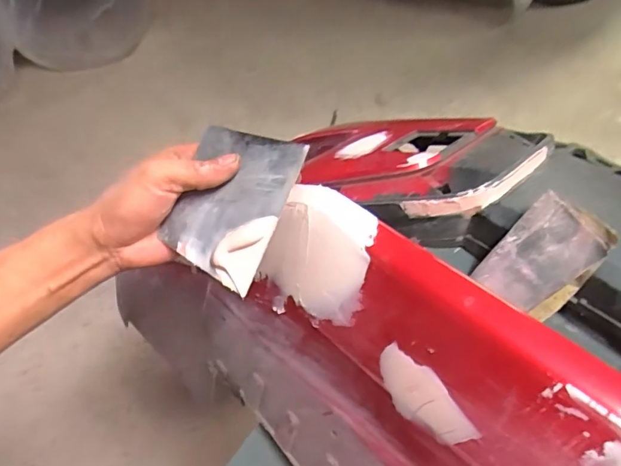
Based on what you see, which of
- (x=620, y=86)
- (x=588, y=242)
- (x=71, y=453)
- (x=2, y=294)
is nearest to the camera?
(x=2, y=294)

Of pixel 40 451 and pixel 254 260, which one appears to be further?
pixel 40 451

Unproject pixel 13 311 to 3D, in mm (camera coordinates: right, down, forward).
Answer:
(-210, 56, 327)

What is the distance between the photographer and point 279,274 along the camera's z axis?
38.0cm

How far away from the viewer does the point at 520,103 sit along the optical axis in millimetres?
1830

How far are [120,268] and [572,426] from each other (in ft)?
1.07

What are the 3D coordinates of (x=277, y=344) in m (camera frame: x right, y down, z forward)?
(-0.029, 0.097, 0.406)

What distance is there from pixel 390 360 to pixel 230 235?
149mm

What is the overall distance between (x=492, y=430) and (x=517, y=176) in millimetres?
266

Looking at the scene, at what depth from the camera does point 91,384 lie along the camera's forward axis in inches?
52.23

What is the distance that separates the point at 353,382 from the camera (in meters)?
0.35

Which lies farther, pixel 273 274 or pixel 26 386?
pixel 26 386

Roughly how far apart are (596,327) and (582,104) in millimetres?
1720

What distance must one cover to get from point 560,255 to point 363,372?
0.20 m

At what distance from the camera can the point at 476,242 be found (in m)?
0.46

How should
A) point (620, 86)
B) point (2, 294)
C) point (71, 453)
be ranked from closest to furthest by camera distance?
point (2, 294) < point (71, 453) < point (620, 86)

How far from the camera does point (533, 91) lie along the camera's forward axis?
189.4 centimetres

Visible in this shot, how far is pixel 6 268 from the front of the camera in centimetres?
32.6

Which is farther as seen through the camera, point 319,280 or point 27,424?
point 27,424

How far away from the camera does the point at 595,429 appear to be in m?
0.25

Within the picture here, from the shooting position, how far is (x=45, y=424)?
4.130 feet

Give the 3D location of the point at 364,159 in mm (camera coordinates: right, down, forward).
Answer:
(63, -86, 540)

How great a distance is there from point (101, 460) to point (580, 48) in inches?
94.95
